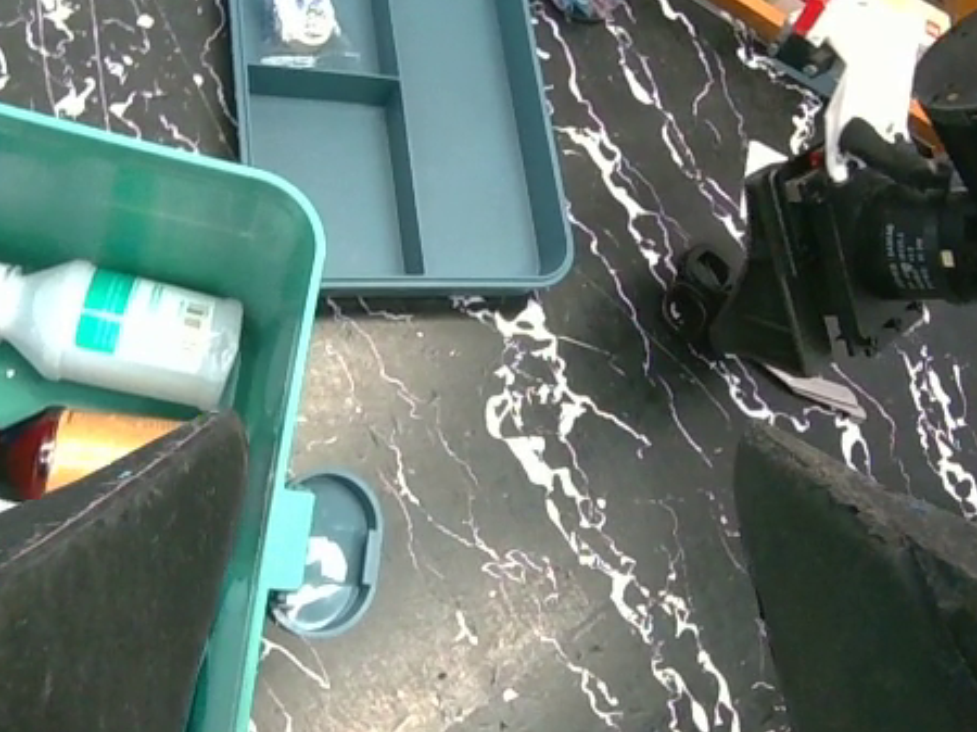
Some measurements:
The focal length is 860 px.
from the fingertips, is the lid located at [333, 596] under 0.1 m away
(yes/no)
no
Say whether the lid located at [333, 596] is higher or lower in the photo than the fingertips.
lower
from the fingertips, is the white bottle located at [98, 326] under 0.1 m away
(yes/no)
no
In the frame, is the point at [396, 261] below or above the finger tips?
above
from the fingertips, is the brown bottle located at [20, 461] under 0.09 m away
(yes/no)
no
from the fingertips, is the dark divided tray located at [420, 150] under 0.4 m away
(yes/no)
yes
